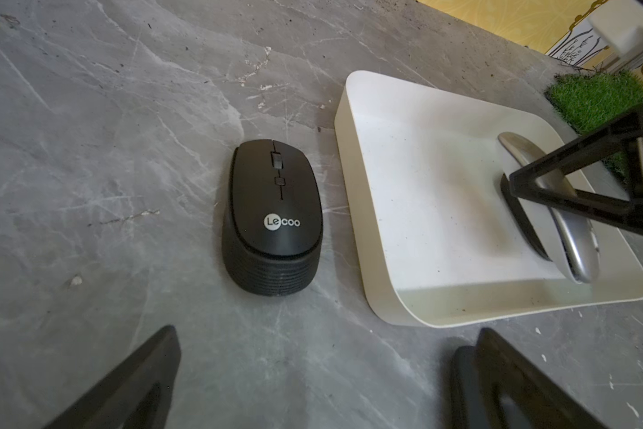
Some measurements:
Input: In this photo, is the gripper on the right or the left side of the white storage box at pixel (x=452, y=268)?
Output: left
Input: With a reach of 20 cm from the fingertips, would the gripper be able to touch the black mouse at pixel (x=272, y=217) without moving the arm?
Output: yes
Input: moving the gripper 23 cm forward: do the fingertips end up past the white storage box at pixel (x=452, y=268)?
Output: yes
